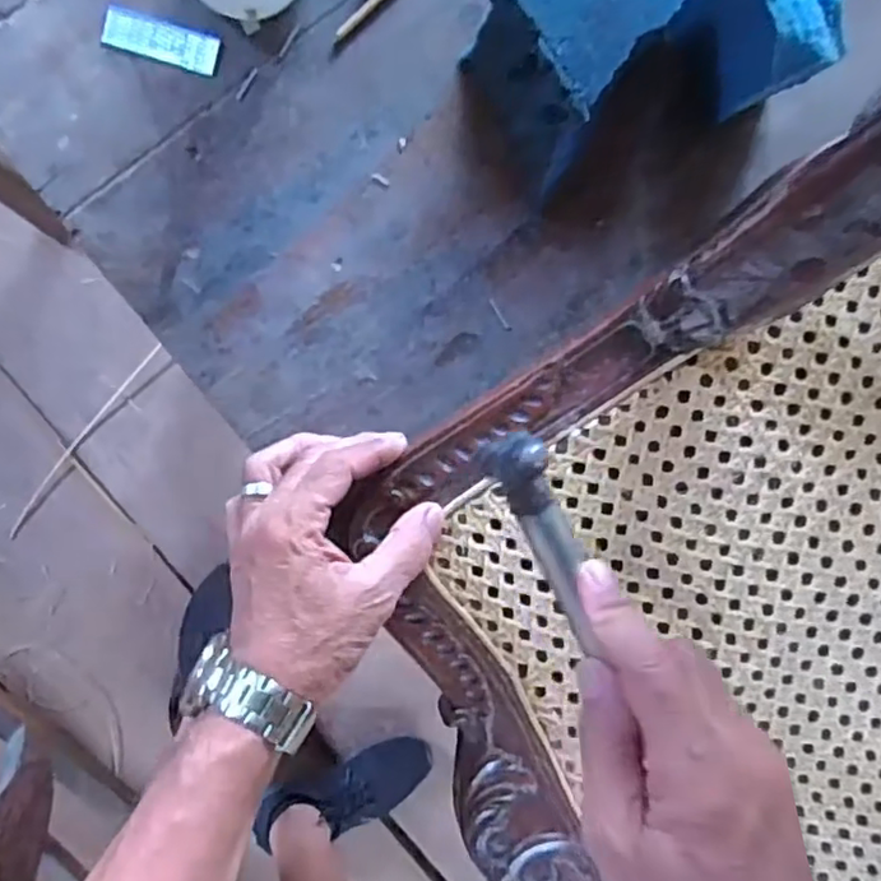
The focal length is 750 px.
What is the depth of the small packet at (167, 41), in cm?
40.6
